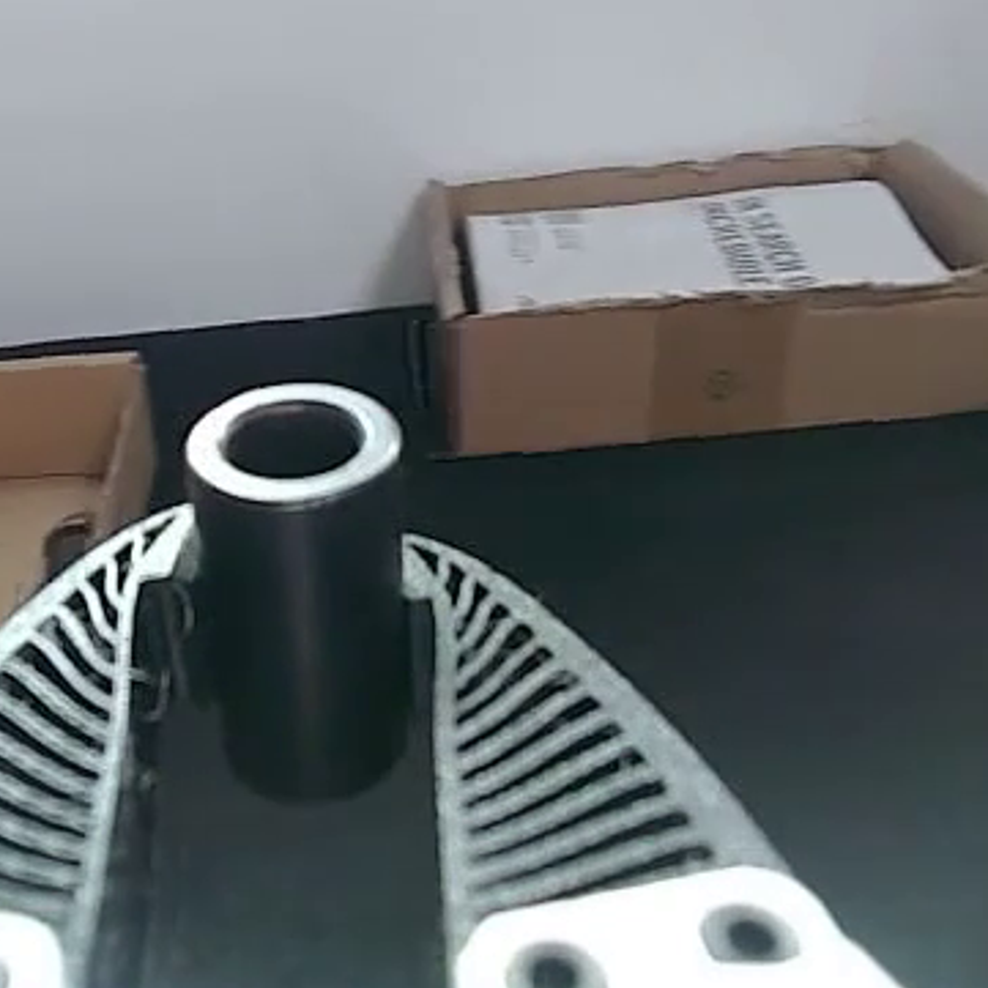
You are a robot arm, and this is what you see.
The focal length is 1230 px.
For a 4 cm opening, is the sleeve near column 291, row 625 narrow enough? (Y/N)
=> Y
